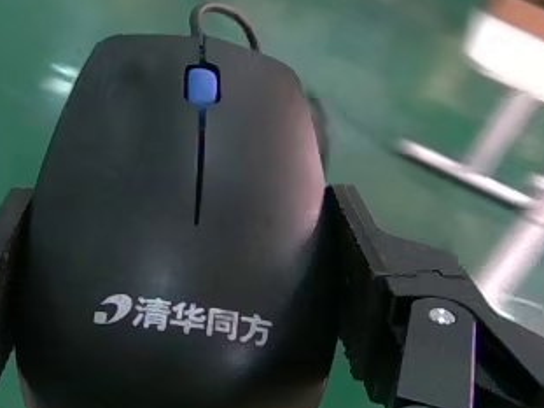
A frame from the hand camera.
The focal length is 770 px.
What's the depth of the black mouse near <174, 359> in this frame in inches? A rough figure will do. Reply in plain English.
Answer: Roughly 5 inches from the viewpoint.
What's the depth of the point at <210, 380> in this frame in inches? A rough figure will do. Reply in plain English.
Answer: Roughly 5 inches from the viewpoint.
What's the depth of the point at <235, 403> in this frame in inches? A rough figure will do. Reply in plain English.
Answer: Roughly 5 inches from the viewpoint.
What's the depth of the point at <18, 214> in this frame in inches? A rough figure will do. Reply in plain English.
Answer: Roughly 6 inches from the viewpoint.
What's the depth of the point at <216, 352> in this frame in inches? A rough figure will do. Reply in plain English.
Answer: Roughly 5 inches from the viewpoint.
